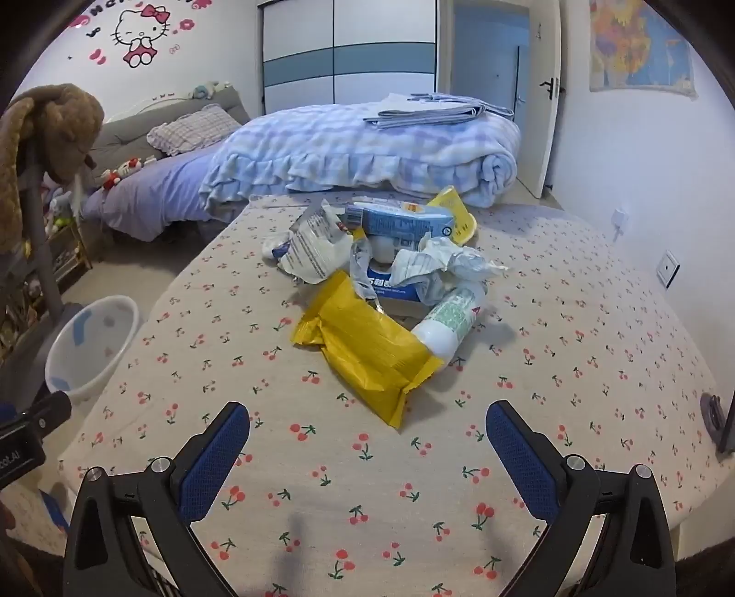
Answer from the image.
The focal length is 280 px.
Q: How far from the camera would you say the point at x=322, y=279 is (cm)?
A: 24.6 cm
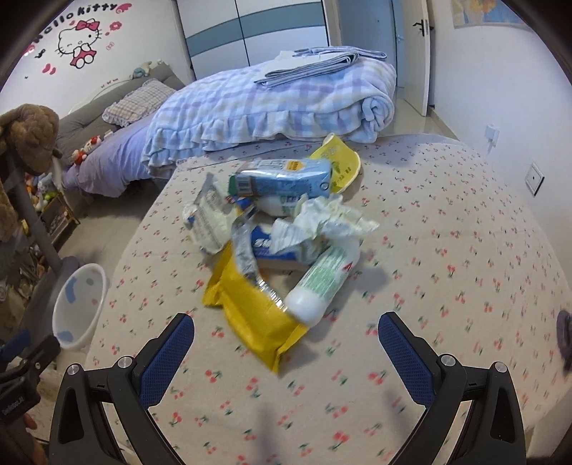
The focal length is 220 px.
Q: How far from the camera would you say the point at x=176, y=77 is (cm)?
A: 158.3 cm
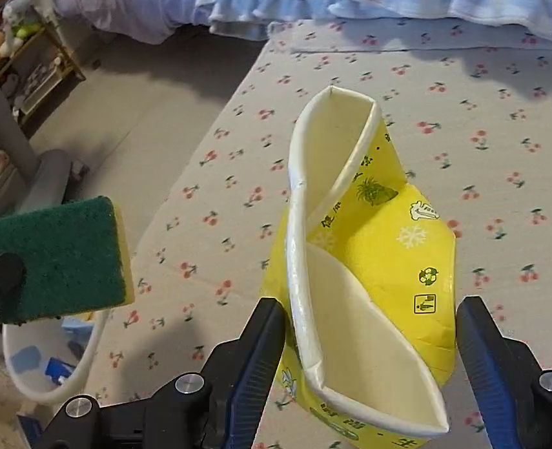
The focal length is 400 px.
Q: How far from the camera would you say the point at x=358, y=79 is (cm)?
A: 33.3 cm
